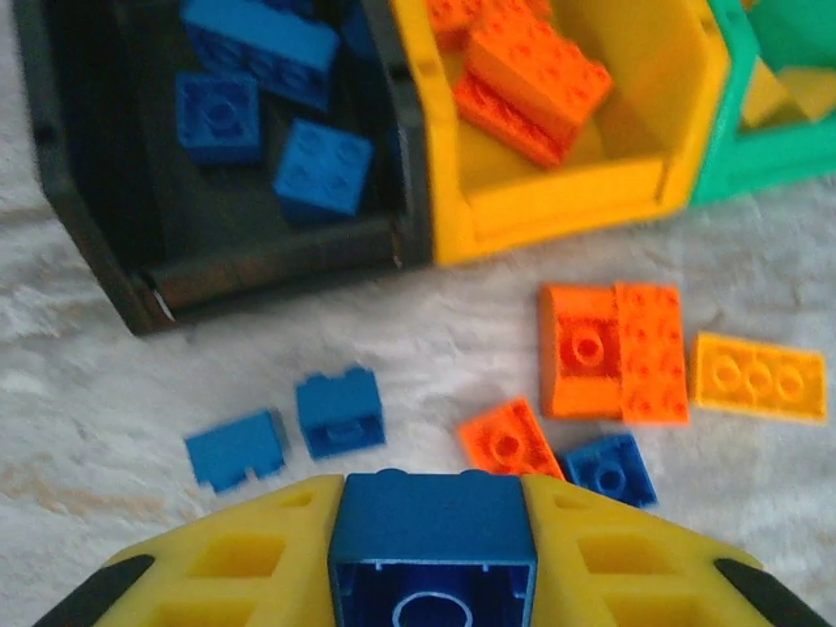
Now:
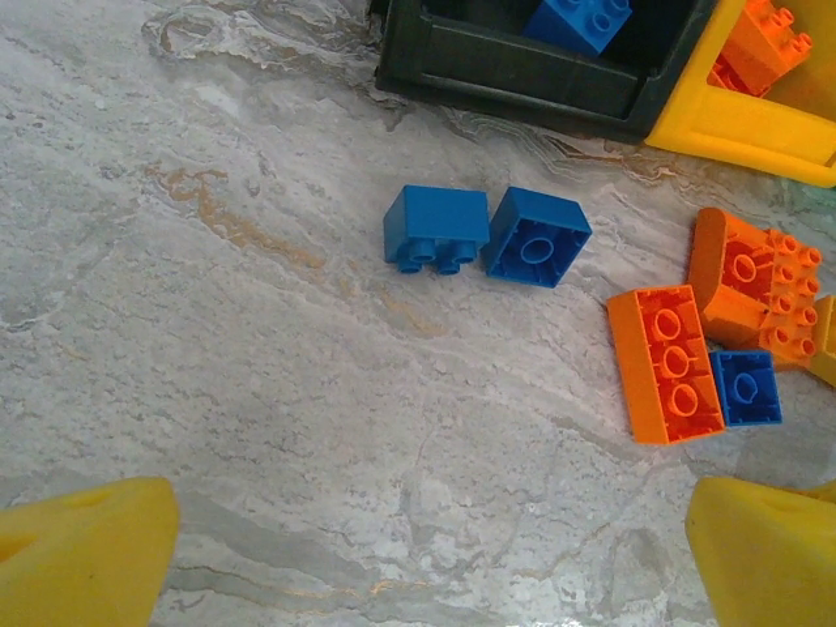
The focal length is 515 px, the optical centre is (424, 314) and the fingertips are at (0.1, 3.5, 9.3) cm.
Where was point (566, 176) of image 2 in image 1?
[383, 308]
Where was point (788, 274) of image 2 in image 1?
[641, 334]
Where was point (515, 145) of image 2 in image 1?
[321, 299]
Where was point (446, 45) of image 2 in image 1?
[179, 288]
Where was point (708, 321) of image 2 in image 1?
[564, 417]
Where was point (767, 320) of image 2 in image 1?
[625, 395]
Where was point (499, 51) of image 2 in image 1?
[236, 270]
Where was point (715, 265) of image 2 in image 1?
[552, 358]
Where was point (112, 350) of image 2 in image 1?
out of view
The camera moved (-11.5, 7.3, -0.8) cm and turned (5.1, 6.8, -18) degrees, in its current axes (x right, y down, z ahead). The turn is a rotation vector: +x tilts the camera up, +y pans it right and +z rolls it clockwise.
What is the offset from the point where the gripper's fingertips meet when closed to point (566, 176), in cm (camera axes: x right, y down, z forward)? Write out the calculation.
In image 1: (383, 308)
Lens distortion: small
Corrected for the turn = (383, 308) rotated by (-5.1, -6.8, 18) degrees = (318, 331)
Parallax in x = 318 − 566 = -248 px
Pixels from centre = 318 − 424 = -106 px
Depth = (focal length × move right − pixels from centre × move ahead) / parallax = (515 × (-11.5) − (-106) × (-0.8)) / (-248) = (-5922.5 − 84.8) / (-248) = -6007.3 / (-248) = 24.2 cm
Right of the camera = (x − centre x) × depth / focal length = (566 − 424) × 24.2 / 515 = 6.7 cm
Down from the camera = (y − centre y) × depth / focal length = (176 − 314) × 24.2 / 515 = -6.5 cm
From the fingertips = (right, down, depth) − fingertips = (6.7, -6.5, 24.2) − (0.1, 3.5, 9.3) = (6.6, -10.0, 14.9) cm
If I closed now, would that point be between the fingertips? no
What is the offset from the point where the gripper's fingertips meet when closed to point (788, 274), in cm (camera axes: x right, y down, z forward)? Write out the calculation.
In image 1: (641, 334)
Lens distortion: small
Corrected for the turn = (641, 334) rotated by (-5.1, -6.8, 18) degrees = (552, 433)
Parallax in x = 552 − 788 = -236 px
Pixels from centre = 552 − 424 = 128 px
Depth = (focal length × move right − pixels from centre × move ahead) / parallax = (515 × (-11.5) − 128 × (-0.8)) / (-236) = (-5922.5 − (-102.4)) / (-236) = -5820.1 / (-236) = 24.7 cm
Right of the camera ≈ 17.7 cm
Down from the camera ≈ -1.9 cm
From the fingertips = (right, down, depth) − fingertips = (17.7, -1.9, 24.7) − (0.1, 3.5, 9.3) = (17.6, -5.4, 15.4) cm
If I closed now, would that point be between the fingertips? no
